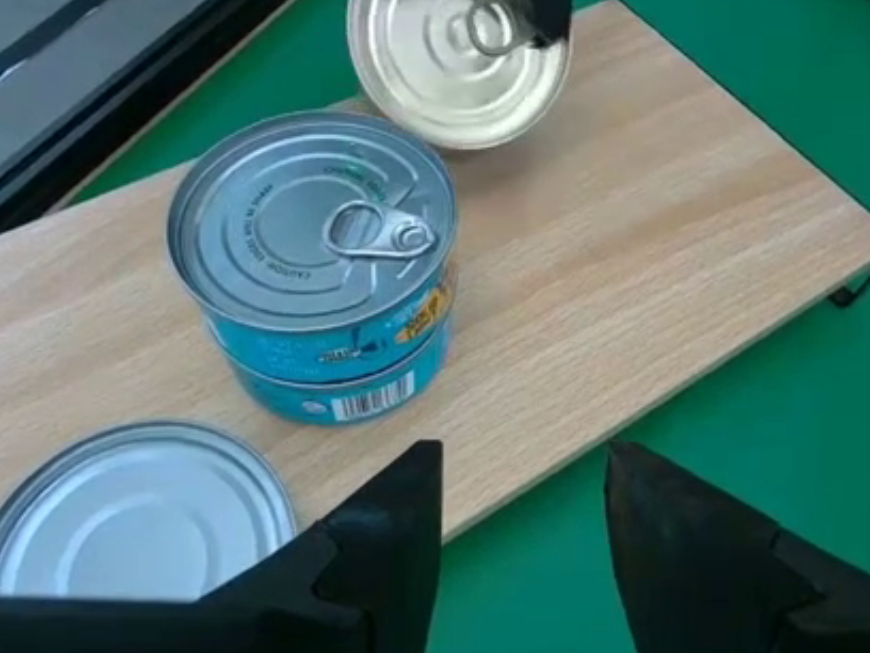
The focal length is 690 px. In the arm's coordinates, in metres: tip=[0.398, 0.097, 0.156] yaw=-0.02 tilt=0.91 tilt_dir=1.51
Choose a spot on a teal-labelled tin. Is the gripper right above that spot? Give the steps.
Teal-labelled tin: at (312, 223)
Going straight down, the gripper lands at: (471, 651)
Error right in the picture: about -0.053 m
Error up in the picture: about 0.101 m
Picture right, in the arm's axes = (cos(yaw), sin(yaw)) = (cos(-0.02), sin(-0.02)) = (1.000, -0.020)
Picture up, in the arm's axes = (-sin(yaw), cos(yaw)) = (0.020, 1.000)
Move = error right * picture right + error up * picture up = -0.053 * (1.000, -0.020) + 0.101 * (0.020, 1.000) = (-0.051, 0.102) m
Target = tip + move = (0.398, 0.097) + (-0.051, 0.102) = (0.347, 0.199) m
Length of the move = sqrt((-0.051)^2 + 0.102^2) = 0.114 m
Lined up (within 0.02 m)? 0.114 >= 0.02, so no
